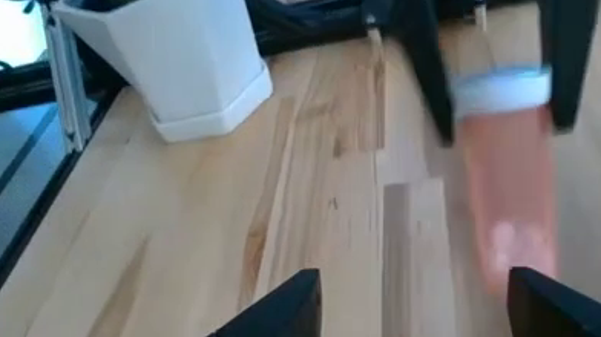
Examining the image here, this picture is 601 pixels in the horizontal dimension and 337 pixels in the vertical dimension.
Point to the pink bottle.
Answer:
(506,179)

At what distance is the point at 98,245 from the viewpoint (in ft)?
1.414

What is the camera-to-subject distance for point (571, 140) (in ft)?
1.101

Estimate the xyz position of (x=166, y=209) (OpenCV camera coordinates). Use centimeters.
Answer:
(-11.1, 3.5, 43.6)

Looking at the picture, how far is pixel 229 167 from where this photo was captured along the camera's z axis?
447mm

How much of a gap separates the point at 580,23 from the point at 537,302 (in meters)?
0.088

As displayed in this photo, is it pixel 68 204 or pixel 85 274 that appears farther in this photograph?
pixel 68 204

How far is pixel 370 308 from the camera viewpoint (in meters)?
0.298

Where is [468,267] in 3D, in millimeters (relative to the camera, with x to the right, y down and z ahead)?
(105, 61, 294)

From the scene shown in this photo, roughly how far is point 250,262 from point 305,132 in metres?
0.138

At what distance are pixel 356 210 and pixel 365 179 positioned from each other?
0.100 feet

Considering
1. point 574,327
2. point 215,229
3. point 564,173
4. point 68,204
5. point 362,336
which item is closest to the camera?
point 574,327

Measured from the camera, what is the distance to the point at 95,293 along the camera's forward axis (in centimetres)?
39.1

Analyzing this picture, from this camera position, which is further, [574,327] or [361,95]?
[361,95]

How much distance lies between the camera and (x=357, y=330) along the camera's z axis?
0.291 m

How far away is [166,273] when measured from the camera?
0.381 meters

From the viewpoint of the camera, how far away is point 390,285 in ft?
1.000

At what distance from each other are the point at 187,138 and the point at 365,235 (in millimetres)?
226
